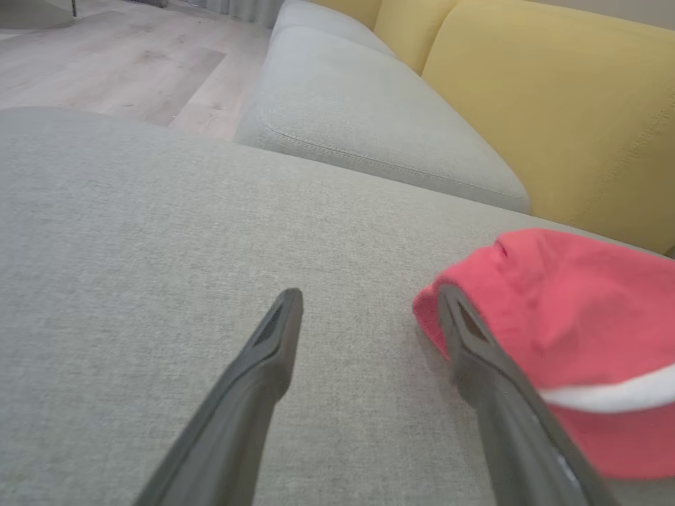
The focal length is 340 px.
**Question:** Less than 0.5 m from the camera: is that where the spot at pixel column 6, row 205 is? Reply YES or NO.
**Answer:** YES

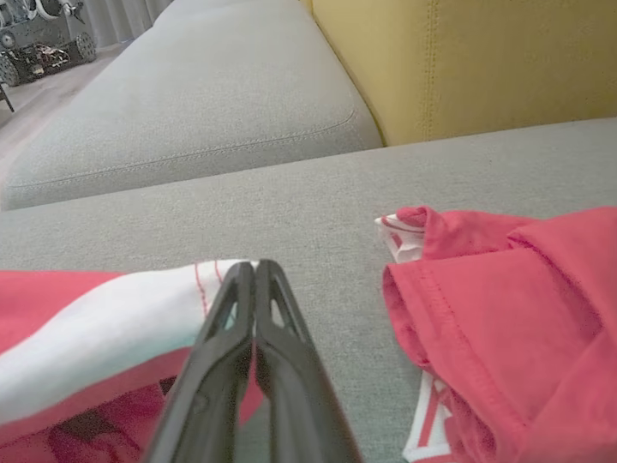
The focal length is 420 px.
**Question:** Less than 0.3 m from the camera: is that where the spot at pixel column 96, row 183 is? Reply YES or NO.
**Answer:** NO

